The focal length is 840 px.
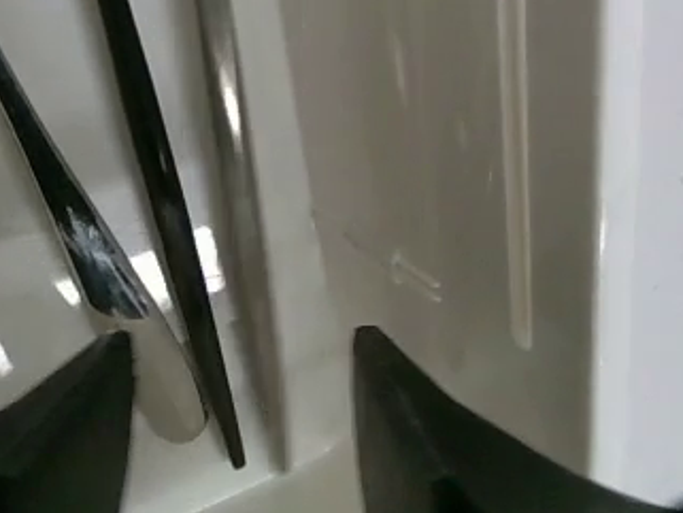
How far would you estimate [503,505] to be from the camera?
2.88 inches

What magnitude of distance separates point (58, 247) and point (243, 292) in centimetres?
4.6

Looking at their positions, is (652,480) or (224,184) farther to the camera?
(652,480)

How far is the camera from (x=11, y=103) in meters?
0.15

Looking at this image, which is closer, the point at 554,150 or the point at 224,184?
the point at 554,150

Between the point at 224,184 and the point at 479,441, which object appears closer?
the point at 479,441

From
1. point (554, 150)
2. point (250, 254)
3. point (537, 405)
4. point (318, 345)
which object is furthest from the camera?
point (318, 345)

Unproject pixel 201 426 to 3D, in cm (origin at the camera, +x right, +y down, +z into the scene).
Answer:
(-3.5, 4.2, 20.7)

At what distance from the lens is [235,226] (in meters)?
0.19

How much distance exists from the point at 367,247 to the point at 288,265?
0.090 ft

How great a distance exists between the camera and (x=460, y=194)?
141mm

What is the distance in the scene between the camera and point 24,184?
0.16 metres

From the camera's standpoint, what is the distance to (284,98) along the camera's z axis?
0.598ft

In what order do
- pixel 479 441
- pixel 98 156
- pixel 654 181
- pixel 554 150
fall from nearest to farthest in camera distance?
pixel 479 441 < pixel 554 150 < pixel 98 156 < pixel 654 181

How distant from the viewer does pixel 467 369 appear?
16.2 cm

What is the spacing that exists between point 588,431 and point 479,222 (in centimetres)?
3.7

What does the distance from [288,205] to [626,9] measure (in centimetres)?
10.4

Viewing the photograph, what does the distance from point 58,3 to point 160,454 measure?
0.360 ft

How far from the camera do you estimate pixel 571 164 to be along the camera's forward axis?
0.379 feet

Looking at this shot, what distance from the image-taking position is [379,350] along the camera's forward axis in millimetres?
128

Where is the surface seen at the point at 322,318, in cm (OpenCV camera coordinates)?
(-0.5, 1.5, 21.1)

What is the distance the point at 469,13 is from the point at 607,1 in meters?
0.03

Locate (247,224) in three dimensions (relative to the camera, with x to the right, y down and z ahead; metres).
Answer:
(-0.021, -0.007, 0.190)
